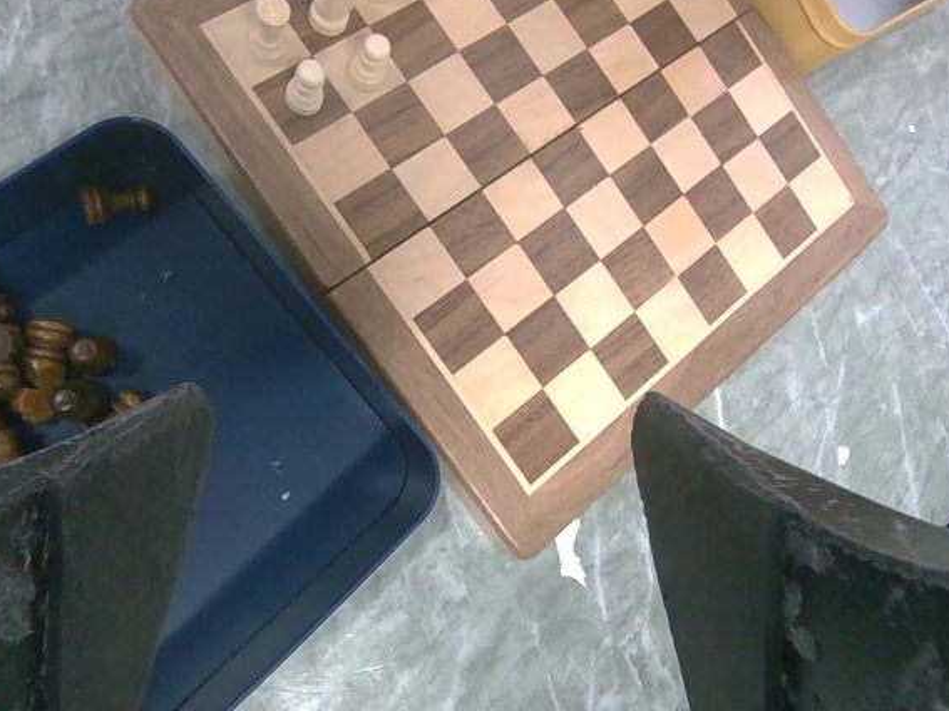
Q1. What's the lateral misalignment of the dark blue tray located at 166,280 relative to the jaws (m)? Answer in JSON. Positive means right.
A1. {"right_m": -0.11}

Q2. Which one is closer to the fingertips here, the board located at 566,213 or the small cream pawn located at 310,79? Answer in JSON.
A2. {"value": "small cream pawn"}

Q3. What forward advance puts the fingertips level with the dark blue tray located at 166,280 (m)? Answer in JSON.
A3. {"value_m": 0.12}

